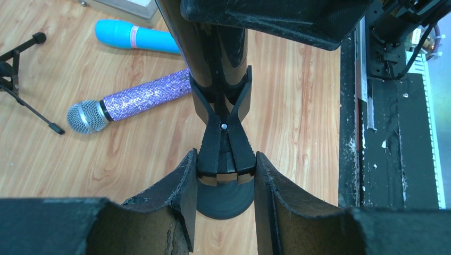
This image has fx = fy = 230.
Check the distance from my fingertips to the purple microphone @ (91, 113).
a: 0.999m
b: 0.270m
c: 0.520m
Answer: b
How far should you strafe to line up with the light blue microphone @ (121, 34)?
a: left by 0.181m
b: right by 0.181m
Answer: a
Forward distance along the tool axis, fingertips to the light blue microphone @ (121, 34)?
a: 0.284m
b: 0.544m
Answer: a
